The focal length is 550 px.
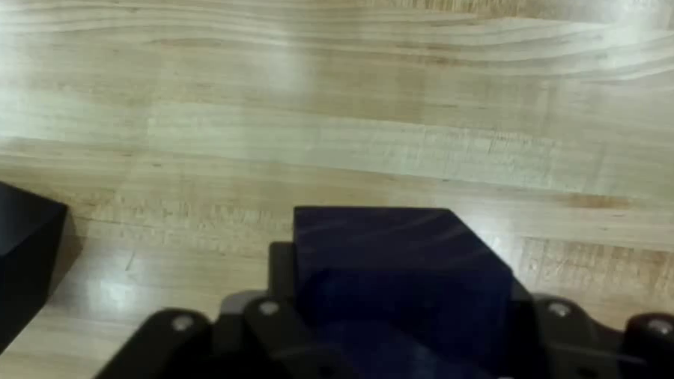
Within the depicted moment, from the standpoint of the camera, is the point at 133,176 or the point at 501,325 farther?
the point at 133,176

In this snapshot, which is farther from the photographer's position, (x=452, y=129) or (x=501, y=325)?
(x=452, y=129)

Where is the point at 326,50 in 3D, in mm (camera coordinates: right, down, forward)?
(-5, -66, 265)

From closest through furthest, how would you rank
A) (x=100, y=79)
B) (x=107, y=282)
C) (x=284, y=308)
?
(x=284, y=308) → (x=100, y=79) → (x=107, y=282)

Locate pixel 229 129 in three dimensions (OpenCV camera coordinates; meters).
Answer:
(-0.054, -0.030, 0.274)

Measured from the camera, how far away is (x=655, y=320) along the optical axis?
12.4 cm

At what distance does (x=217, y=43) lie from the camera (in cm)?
26.2

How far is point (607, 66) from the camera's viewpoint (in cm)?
27.1

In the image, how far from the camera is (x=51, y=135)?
0.271m

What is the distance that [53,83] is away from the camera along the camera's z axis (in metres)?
0.264

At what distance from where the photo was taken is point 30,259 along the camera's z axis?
0.251 metres

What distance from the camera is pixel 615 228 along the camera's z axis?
295mm

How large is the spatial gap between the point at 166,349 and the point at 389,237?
0.224 ft

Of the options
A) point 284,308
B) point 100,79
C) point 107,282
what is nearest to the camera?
point 284,308

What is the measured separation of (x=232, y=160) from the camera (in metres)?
0.278

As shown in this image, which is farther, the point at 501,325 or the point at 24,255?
the point at 24,255

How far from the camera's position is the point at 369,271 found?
129mm

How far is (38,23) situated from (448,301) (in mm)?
235

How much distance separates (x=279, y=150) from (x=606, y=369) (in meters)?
0.200

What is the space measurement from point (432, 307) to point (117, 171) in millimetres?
204

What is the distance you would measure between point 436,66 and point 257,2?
8.9 cm

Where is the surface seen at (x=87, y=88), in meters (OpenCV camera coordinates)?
(-0.124, -0.051, 0.265)

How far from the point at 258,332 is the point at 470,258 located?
0.059 m
